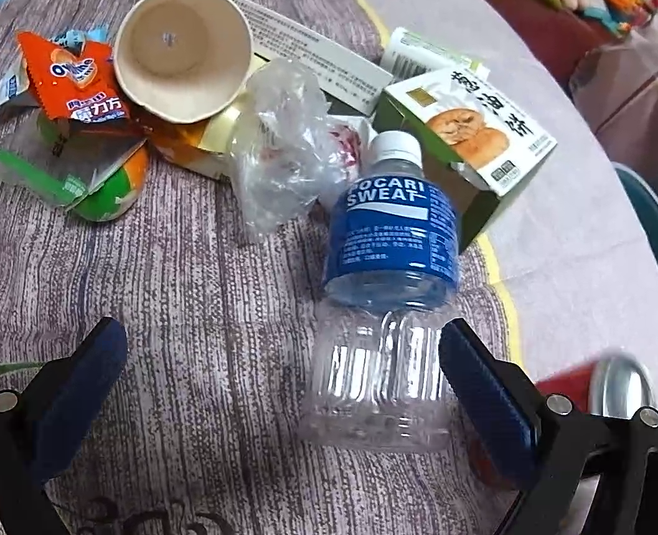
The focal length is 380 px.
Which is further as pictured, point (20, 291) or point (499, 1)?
point (499, 1)

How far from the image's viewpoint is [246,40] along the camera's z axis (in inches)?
6.67

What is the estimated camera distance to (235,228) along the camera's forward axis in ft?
0.71

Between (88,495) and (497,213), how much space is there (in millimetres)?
281

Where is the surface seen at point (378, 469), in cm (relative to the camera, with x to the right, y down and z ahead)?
(2.7, 10.3, 17.4)

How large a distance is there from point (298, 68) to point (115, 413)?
204mm

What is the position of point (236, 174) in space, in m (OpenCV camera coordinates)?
(-0.048, -0.048, 0.191)

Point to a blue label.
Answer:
[391,236]

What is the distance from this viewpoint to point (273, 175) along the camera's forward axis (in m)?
0.19

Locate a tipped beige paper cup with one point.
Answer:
(183, 53)

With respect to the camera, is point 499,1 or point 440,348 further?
point 499,1

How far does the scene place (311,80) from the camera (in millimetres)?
191

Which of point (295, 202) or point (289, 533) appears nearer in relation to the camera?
point (289, 533)

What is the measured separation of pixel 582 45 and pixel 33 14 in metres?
1.07

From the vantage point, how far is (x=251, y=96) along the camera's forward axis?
0.18 m

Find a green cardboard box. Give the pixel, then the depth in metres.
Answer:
(472, 131), 0.207 metres

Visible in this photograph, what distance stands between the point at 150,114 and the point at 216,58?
1.92 inches

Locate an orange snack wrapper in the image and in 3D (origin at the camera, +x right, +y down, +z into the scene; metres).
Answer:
(74, 81), at (-0.123, -0.089, 0.140)

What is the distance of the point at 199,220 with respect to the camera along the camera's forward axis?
213 millimetres

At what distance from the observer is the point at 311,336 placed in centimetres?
19.4

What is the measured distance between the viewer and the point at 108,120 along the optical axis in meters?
0.15
